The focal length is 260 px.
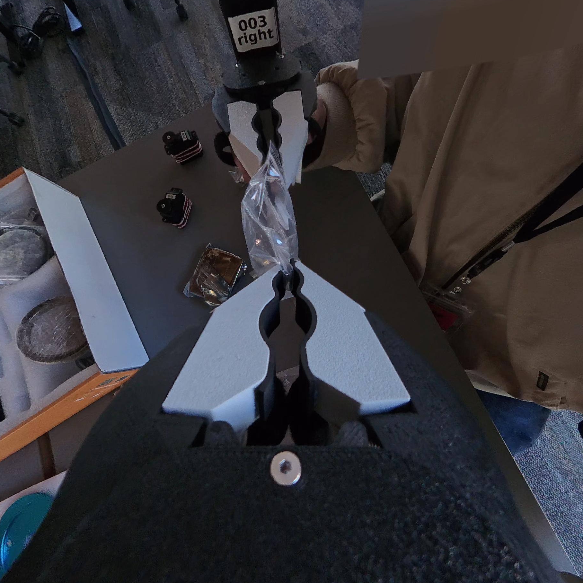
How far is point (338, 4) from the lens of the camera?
137.5cm

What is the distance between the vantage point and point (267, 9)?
206mm

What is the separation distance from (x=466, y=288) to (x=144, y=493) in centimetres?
35.8

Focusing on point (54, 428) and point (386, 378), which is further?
point (54, 428)

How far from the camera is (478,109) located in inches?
9.00

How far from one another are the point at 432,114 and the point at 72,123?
2.06 meters

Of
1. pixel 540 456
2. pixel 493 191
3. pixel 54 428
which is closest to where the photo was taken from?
pixel 493 191

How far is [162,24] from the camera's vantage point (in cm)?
154.4

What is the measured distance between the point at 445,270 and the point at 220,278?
295 mm

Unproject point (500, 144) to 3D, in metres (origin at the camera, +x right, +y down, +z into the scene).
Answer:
(0.182, -0.128, 0.223)

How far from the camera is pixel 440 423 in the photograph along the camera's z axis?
2.42 inches

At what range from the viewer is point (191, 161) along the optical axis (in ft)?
1.42

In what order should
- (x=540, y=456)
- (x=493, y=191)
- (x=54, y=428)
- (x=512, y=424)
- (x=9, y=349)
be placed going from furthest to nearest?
(x=540, y=456) > (x=512, y=424) > (x=54, y=428) > (x=9, y=349) > (x=493, y=191)

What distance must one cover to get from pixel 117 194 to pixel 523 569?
22.20 inches

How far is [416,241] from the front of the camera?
32.7cm

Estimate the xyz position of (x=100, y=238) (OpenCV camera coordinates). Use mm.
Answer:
(-320, -89, 434)

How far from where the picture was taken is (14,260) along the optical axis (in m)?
0.35

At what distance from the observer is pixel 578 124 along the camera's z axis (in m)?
0.18

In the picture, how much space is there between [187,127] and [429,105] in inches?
14.94

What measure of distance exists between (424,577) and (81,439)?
19.77 inches

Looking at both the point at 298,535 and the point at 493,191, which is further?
the point at 493,191

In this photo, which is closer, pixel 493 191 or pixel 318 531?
pixel 318 531

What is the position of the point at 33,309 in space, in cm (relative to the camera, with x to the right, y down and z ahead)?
(-35.0, 2.5, 35.4)
